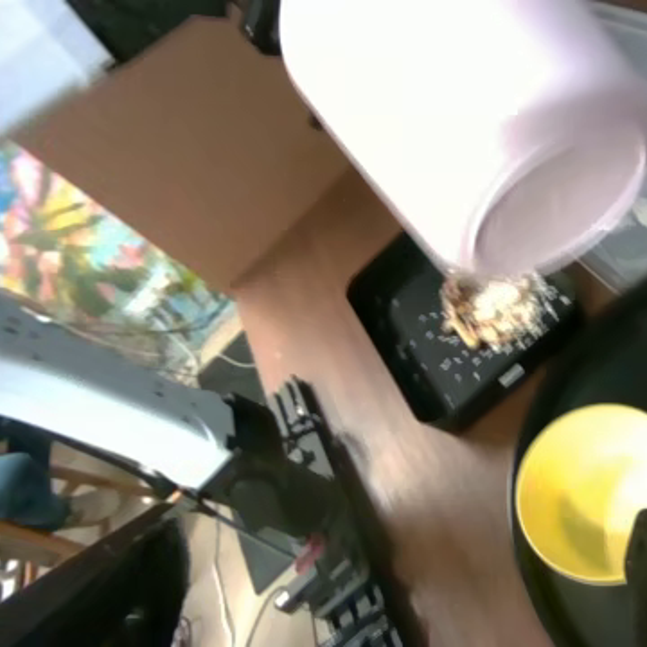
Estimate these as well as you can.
what is distance of the yellow bowl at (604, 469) to the camera
Measure in mm. No need to be exact. Just the number.
Answer:
428
State whether the yellow bowl appears left or right of the gripper.
Answer:
right
